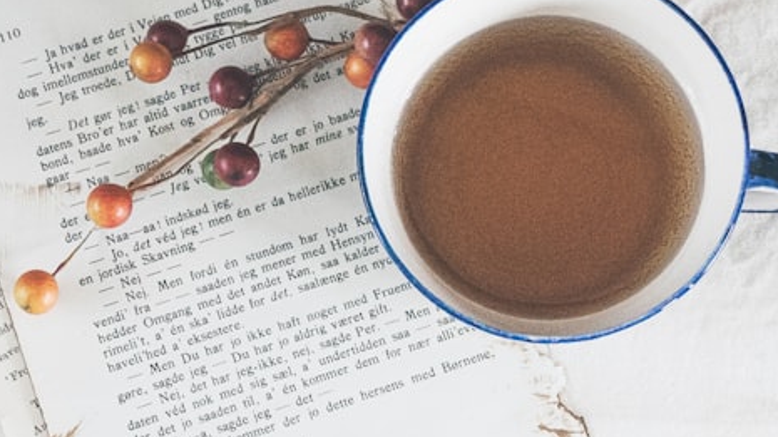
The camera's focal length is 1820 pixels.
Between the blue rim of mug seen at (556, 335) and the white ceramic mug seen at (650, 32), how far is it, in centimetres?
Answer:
7.2 cm
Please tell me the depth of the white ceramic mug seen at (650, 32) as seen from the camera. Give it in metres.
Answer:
0.414 m
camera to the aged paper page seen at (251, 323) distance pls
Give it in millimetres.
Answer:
454 mm
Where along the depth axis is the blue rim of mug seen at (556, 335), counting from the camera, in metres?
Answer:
0.408 m
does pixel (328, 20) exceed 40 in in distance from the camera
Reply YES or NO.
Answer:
NO
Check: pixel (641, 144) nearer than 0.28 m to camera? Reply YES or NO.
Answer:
NO
